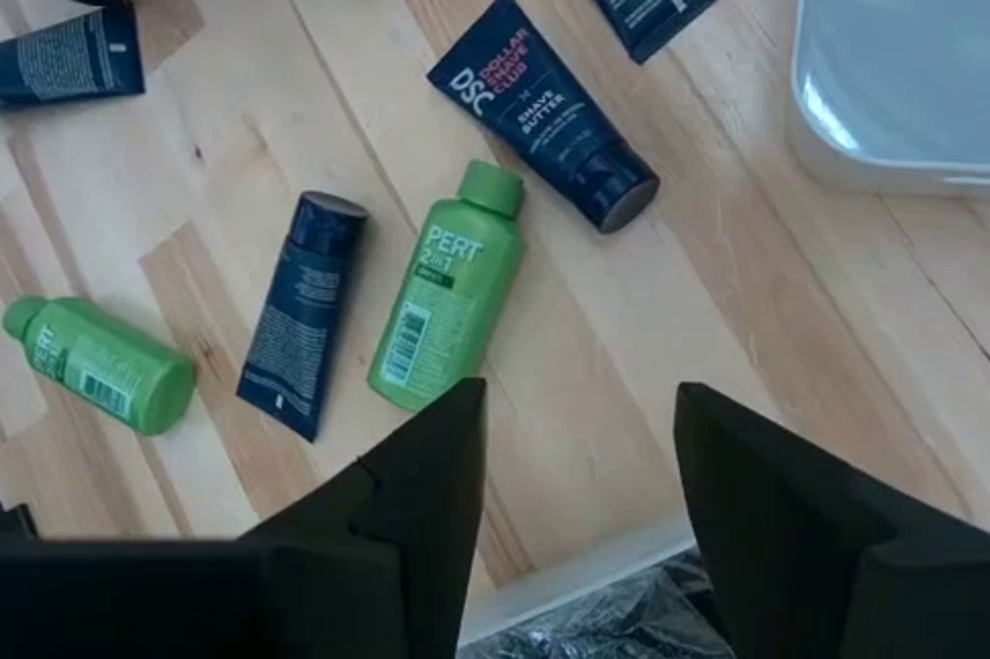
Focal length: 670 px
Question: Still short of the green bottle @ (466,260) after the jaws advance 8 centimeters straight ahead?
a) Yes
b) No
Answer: a

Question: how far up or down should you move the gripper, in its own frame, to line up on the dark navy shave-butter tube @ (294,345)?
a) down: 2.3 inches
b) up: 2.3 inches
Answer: a

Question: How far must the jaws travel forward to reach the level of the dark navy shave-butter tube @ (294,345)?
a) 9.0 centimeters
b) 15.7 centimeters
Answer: b

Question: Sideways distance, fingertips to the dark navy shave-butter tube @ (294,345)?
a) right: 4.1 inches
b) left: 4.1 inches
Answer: b

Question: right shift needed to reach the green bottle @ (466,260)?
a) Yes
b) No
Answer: b

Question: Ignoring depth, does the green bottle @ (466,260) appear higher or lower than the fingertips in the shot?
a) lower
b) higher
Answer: b

